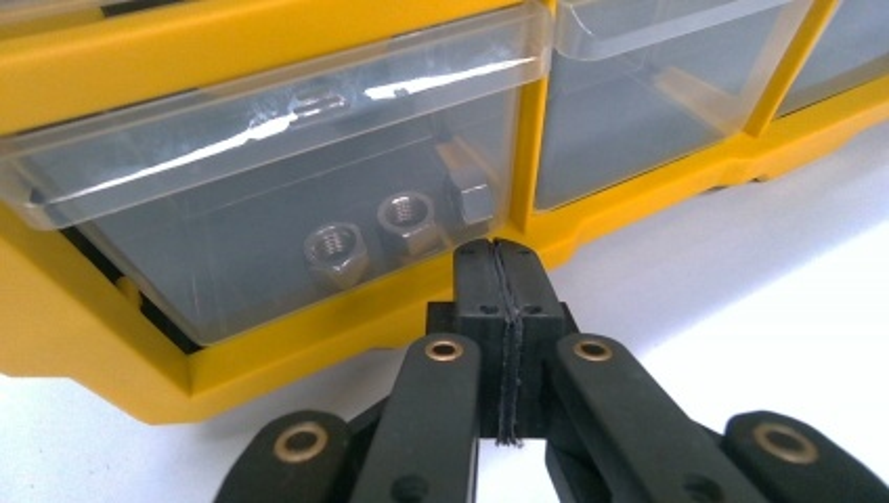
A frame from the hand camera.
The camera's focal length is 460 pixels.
(1) Which half of the photo, right or left, would you crop off to get rid of the part of the organiser located at (x=256, y=189)?
Solution: left
(2) Hooking the drawer located at (x=848, y=61) and towing it rightward across the picture would take it which way, away from the centre or toward the centre?
Solution: away from the centre
